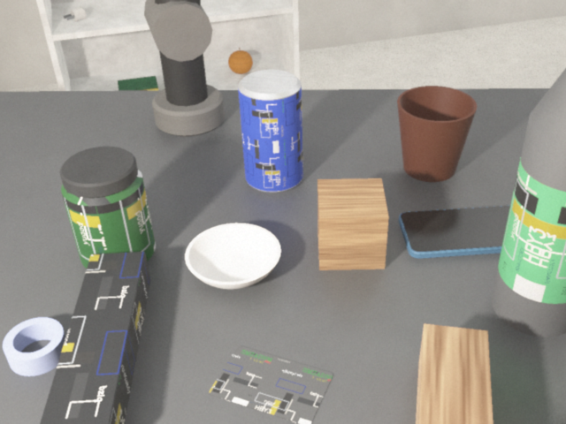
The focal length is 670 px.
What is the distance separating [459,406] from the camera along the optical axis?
0.459 metres

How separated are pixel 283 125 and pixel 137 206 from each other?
0.580 ft

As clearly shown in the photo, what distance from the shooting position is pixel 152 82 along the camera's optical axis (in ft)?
5.280

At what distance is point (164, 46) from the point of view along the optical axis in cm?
78.6

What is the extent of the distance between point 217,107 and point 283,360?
0.404 meters

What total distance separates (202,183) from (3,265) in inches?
8.84

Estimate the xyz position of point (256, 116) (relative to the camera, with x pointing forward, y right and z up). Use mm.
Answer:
(694, -27, 99)

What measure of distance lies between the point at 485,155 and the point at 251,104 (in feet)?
0.985

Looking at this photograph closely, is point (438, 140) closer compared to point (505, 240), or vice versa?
point (505, 240)

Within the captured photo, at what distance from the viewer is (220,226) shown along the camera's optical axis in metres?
0.667

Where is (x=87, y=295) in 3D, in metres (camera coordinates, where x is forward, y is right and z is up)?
(0.577, -0.164, -0.071)

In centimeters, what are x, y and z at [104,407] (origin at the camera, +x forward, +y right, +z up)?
(48.3, -12.6, -13.9)

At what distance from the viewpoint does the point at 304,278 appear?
2.091ft

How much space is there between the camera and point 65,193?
60.7cm

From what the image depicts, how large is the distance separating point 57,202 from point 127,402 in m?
0.301

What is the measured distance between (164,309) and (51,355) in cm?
10.2

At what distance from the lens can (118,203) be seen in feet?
1.969

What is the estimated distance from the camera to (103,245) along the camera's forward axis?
0.621 m

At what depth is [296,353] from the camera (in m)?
0.563
